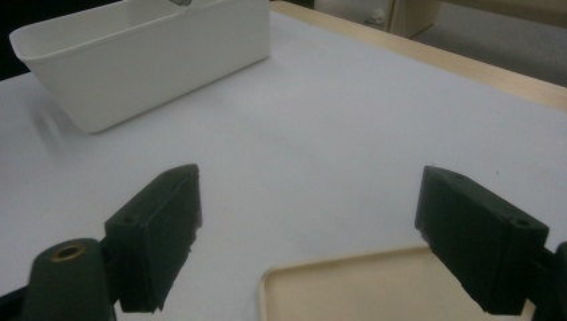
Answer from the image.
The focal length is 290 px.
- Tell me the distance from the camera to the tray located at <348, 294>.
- 19.2 centimetres.
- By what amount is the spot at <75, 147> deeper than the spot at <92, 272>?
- 25.7 centimetres.
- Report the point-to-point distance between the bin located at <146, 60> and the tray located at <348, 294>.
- 29.6 centimetres.
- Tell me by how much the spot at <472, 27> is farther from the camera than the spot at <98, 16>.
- 157.1 centimetres.
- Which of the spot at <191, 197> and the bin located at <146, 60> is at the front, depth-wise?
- The spot at <191, 197>.
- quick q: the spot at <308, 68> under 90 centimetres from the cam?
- Yes.
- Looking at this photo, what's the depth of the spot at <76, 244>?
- 6.4 centimetres.
